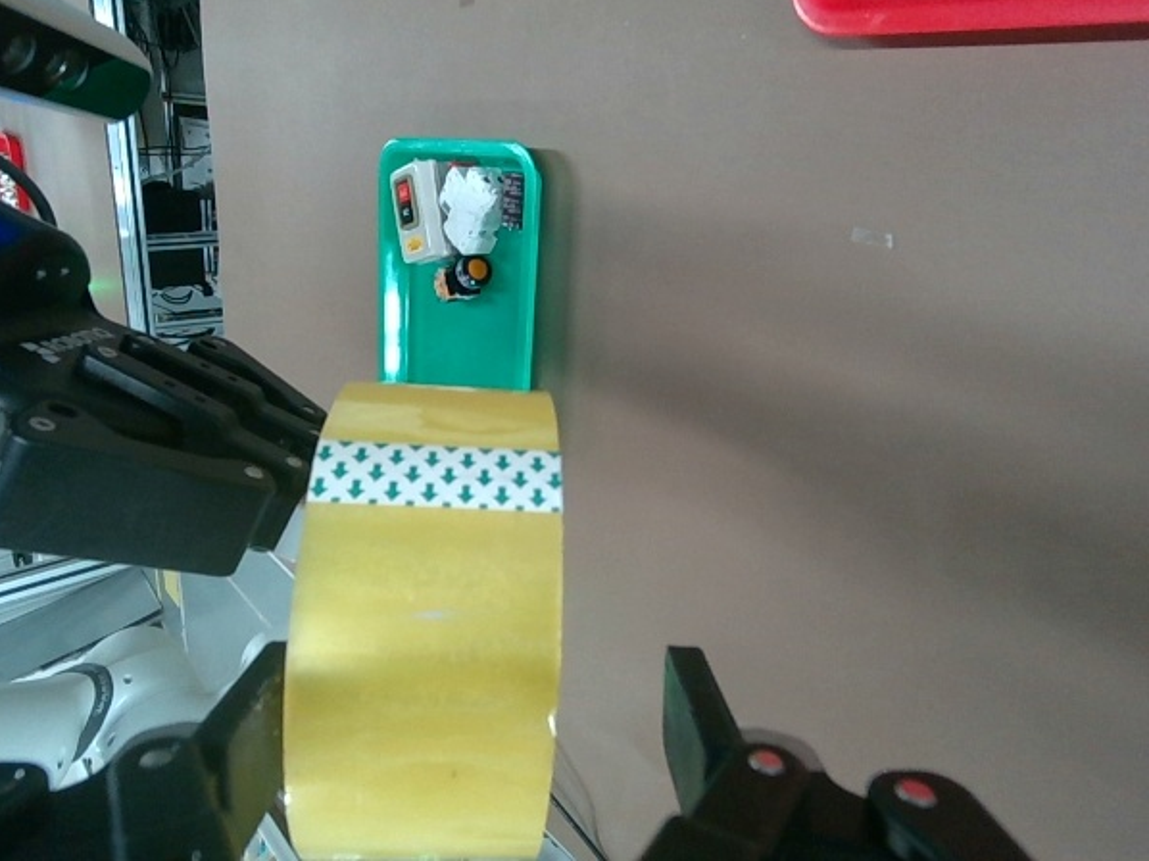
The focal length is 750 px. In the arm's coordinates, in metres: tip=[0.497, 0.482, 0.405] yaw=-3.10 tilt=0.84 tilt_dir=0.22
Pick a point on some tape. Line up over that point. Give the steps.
Tape: at (429, 577)
Spot straight below the gripper: (490, 673)
Error right in the image ≈ 0.010 m, after correcting for the viewing angle (in raw pixels, the point is left of the landing spot)
Error up in the image ≈ 0.035 m
Image right, in the arm's axes = (cos(yaw), sin(yaw)) = (cos(-3.10), sin(-3.10)) = (-0.999, -0.042)
Image up, in the arm's axes = (-sin(yaw), cos(yaw)) = (0.042, -0.999)
Move = error right * image right + error up * image up = 0.010 * (-0.999, -0.042) + 0.035 * (0.042, -0.999) = (-0.009, -0.035) m
Goal = tip + move = (0.497, 0.482) + (-0.009, -0.035) = (0.488, 0.447) m
Distance to move = sqrt((-0.009)^2 + (-0.035)^2) = 0.036 m
Already lined up (within 0.02 m)? 0.036 >= 0.02, so no
